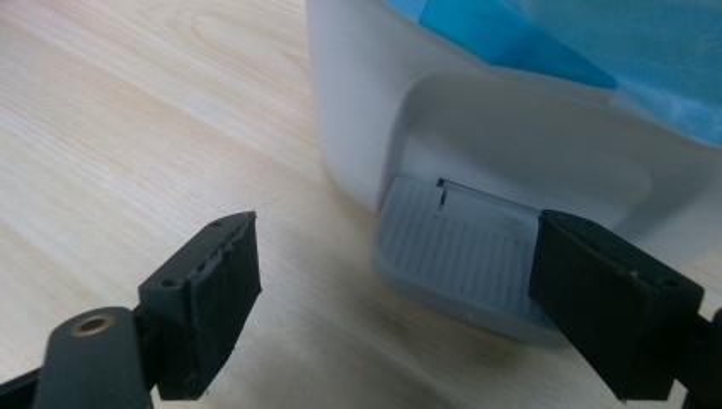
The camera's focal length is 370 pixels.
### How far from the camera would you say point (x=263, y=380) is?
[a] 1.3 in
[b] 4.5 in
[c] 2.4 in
[b] 4.5 in

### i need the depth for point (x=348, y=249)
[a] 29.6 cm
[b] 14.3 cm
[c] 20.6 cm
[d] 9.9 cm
[b] 14.3 cm

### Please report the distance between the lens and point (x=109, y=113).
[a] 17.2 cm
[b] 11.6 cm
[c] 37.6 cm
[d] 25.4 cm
[a] 17.2 cm

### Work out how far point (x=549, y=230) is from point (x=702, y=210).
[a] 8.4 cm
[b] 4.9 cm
[b] 4.9 cm

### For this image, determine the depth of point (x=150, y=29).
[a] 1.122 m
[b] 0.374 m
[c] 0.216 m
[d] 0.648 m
[c] 0.216 m

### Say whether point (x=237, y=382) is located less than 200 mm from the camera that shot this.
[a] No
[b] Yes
[b] Yes

